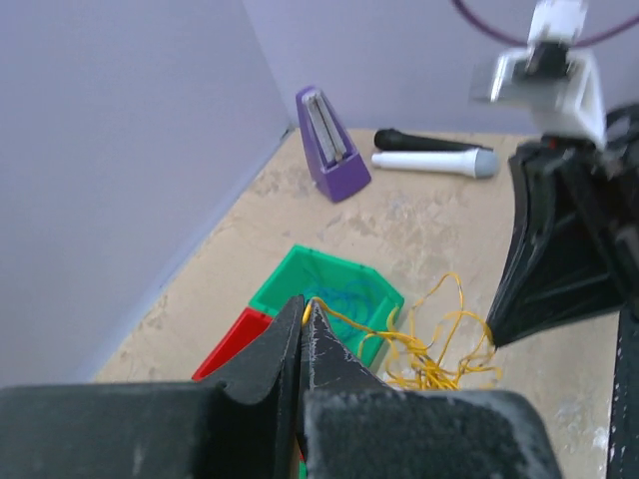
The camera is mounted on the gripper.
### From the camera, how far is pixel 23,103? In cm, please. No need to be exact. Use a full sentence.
Pixel 23,103 has a depth from the camera of 54 cm.

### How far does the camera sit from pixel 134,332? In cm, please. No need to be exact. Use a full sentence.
Measured from the camera, pixel 134,332 is 69 cm away.

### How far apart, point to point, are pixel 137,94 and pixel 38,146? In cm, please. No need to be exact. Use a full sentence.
A string stretched from pixel 137,94 to pixel 38,146 would measure 18 cm.

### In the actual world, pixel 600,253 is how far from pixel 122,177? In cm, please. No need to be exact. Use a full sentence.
Between pixel 600,253 and pixel 122,177, the distance is 70 cm.

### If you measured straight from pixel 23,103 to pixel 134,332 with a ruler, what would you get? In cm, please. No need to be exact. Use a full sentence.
Pixel 134,332 lies at a distance from pixel 23,103 of about 39 cm.

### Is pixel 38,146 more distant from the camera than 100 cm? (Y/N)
N

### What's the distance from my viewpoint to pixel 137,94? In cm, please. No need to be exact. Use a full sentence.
The camera depth at pixel 137,94 is 67 cm.

